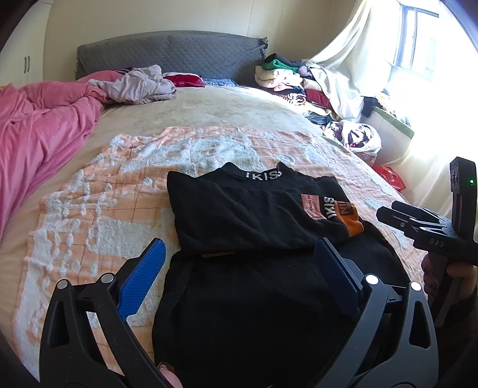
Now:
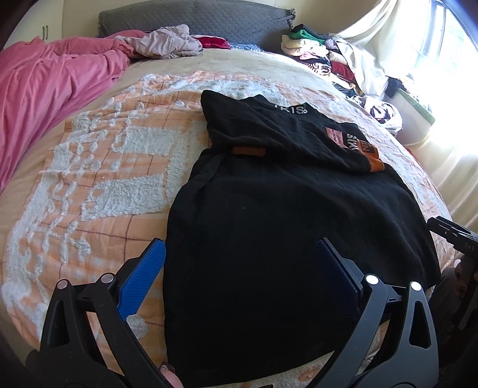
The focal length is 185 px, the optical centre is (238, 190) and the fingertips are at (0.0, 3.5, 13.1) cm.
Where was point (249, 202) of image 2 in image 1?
[223, 319]
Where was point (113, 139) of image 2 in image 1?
[87, 233]
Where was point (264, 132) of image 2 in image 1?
[234, 229]
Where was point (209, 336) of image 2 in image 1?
out of view
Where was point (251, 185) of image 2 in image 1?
[221, 301]
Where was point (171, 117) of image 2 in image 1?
[139, 205]
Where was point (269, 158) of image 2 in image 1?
[240, 256]
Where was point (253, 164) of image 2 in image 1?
[223, 269]
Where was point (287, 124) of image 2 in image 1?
[259, 205]
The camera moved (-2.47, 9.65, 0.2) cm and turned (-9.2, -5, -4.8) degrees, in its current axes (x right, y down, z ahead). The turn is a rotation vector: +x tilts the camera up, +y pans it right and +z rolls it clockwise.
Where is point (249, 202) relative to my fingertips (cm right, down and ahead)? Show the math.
Match in image 1: (223, 319)
Lens distortion: too large to triangulate
Depth by eye ≈ 17.9 cm
Right of the camera = (x - centre x) * depth / focal length = (249 - 238) * 17.9 / 185 = 1.1 cm
Down from the camera = (y - centre y) * depth / focal length = (202 - 190) * 17.9 / 185 = 1.2 cm
From the fingertips = (right, down, depth) - fingertips = (1.1, 1.2, 17.9) - (0.0, 3.5, 13.1) = (1.1, -2.3, 4.8) cm
Would the fingertips close on that exact spot? no
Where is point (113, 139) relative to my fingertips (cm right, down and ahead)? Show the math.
Match in image 1: (87, 233)
Lens distortion: too large to triangulate
Depth by eye ≈ 24.3 cm
Right of the camera ≈ -20.4 cm
Down from the camera ≈ -8.3 cm
From the fingertips = (right, down, depth) - fingertips = (-20.4, -8.3, 24.3) - (0.0, 3.5, 13.1) = (-20.4, -11.8, 11.2) cm
Would the fingertips close on that exact spot? no
